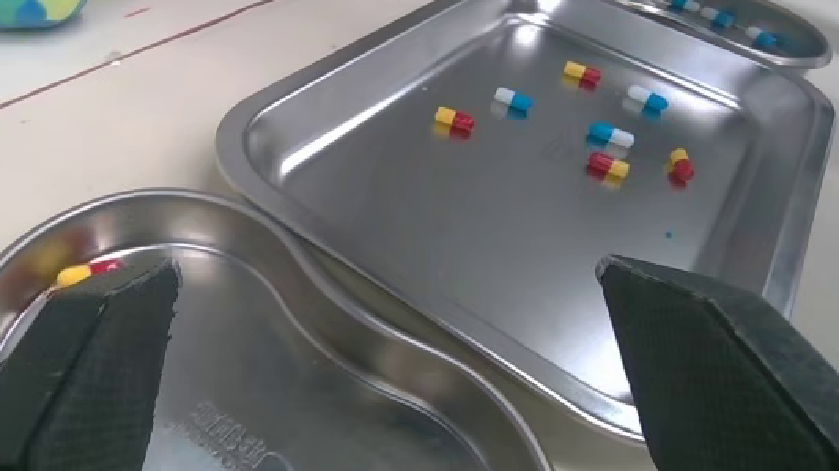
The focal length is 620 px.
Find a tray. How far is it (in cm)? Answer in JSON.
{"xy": [484, 229], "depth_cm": 25.2}
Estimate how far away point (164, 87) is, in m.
0.290
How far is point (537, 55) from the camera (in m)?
0.374
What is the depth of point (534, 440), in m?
0.159
